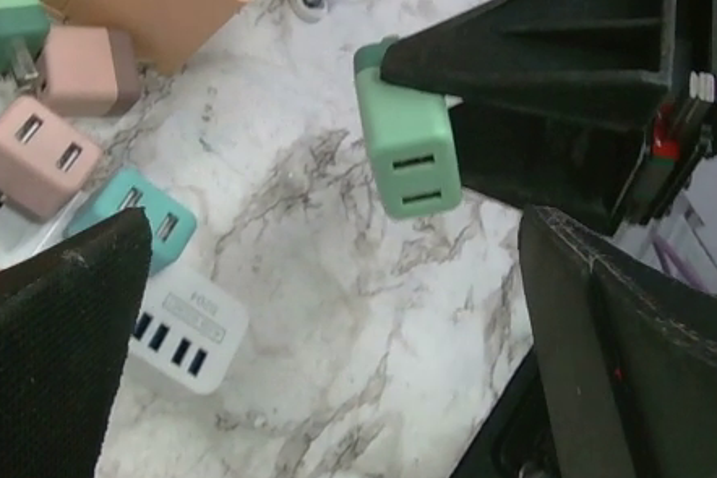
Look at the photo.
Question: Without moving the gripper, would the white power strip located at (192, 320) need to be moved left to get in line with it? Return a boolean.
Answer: false

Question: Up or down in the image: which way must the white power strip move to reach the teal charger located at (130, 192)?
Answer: up

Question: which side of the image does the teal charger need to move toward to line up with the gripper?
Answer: right

